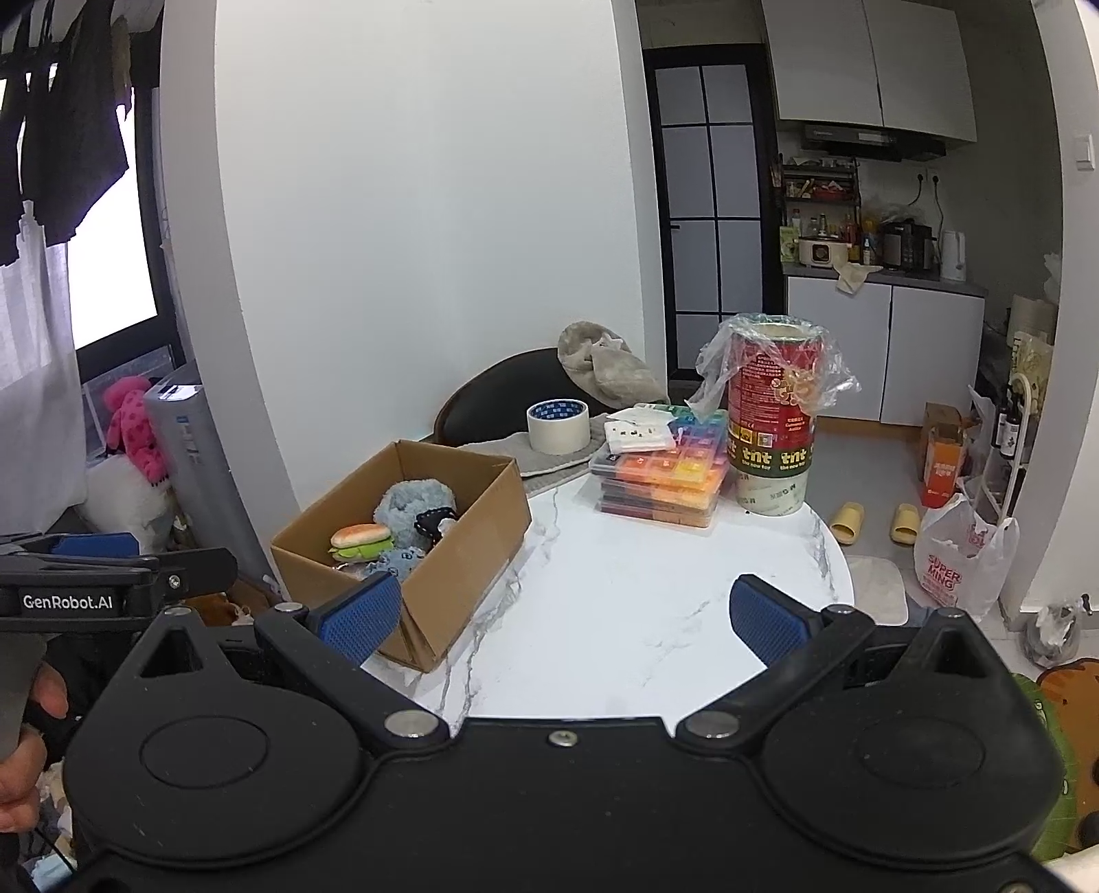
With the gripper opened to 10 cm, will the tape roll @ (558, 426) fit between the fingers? Yep
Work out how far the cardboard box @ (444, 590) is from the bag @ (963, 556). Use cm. Roughly 133.7 cm
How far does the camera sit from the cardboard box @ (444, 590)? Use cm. Roughly 38.2 cm
